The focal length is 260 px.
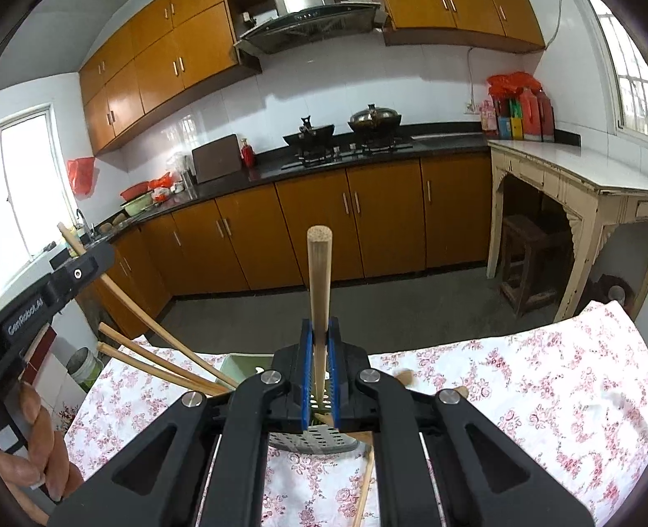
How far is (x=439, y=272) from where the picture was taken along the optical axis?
1.513 metres

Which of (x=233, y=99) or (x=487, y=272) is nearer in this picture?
(x=487, y=272)

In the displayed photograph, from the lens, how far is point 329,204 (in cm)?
133.1

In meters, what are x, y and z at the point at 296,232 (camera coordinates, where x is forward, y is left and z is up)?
(1.441, 0.155, 0.178)

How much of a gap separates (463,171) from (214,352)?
5.585 ft

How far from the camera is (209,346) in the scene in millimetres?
1399

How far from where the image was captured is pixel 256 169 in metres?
1.621

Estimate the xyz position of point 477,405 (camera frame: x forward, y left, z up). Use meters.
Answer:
(0.264, -0.210, -0.194)

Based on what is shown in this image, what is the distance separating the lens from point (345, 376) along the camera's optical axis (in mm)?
81

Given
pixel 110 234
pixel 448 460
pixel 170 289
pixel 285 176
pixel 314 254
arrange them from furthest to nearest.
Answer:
pixel 170 289 → pixel 110 234 → pixel 285 176 → pixel 314 254 → pixel 448 460

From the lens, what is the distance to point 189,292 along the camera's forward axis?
5.971 feet

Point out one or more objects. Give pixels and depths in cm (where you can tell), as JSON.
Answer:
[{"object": "cloth", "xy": [321, 493]}, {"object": "tablecloth", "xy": [508, 391], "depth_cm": 26.1}]

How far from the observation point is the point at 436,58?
48.22 inches

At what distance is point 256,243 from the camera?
1.506m

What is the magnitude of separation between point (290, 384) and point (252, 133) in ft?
6.444

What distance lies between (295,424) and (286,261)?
59.42 inches

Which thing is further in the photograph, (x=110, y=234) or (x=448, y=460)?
(x=110, y=234)

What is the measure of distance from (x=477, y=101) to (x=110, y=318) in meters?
2.994
